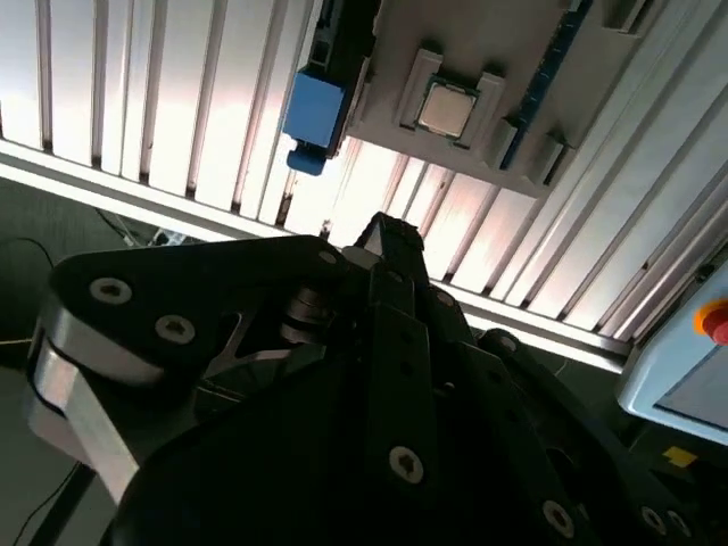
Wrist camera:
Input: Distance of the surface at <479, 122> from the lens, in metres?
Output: 0.327
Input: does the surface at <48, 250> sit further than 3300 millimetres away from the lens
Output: no
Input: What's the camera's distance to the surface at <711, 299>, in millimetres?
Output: 368
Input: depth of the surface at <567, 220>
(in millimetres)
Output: 381
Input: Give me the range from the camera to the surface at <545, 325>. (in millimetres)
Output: 439
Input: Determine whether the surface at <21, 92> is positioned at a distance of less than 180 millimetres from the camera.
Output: no
